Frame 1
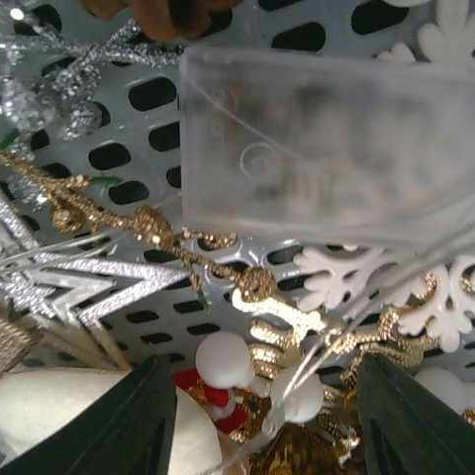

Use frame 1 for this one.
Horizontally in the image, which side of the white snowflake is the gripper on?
left
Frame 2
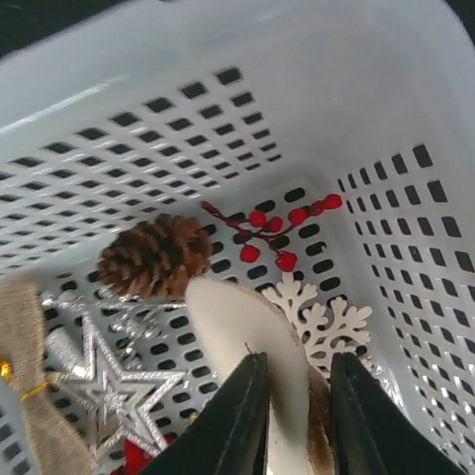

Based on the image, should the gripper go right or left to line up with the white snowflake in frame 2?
right
